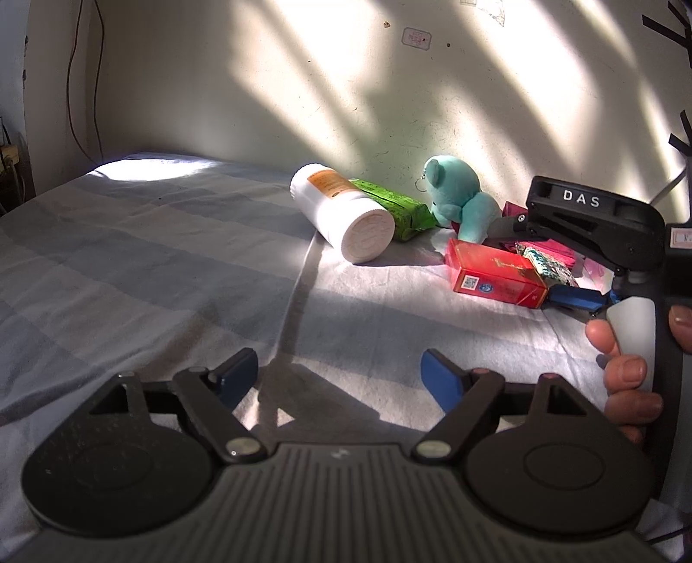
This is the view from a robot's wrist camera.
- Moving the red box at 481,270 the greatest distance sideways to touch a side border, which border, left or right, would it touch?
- left
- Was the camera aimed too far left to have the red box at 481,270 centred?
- yes
